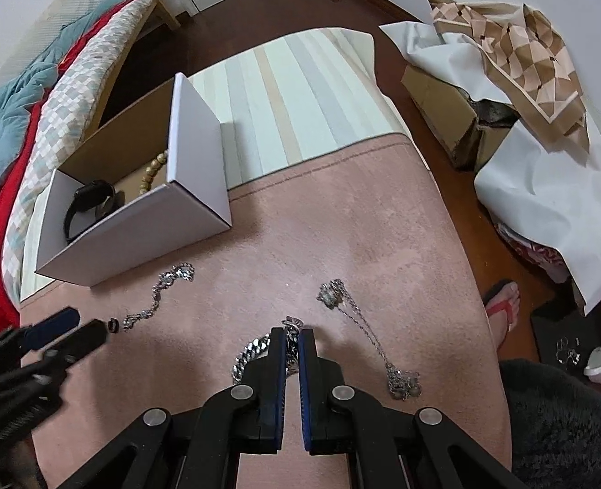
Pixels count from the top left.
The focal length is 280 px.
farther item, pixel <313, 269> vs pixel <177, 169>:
pixel <313, 269>
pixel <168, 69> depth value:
121.3 cm
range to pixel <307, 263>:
17.9 cm
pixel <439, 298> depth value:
15.1 cm
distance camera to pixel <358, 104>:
21.3 cm
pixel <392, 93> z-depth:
76.4 cm
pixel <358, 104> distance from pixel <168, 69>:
152.3 cm
